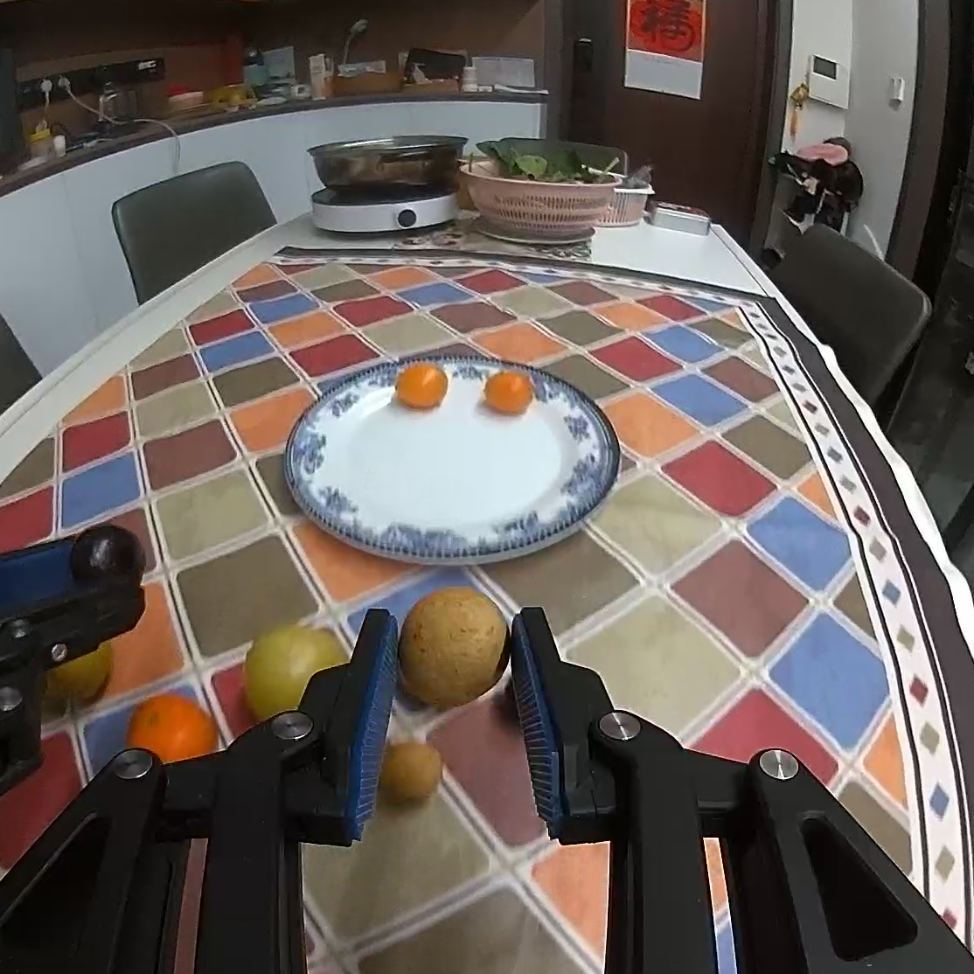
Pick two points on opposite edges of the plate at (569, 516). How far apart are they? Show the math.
Real size ≈ 21.4 cm
Opposite edges: (283, 454), (620, 465)
Apparent size = √((620 − 283)² + (465 − 454)²) = 337 px
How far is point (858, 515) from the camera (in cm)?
31.0
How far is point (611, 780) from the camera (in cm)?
7.0
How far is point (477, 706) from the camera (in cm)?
22.3
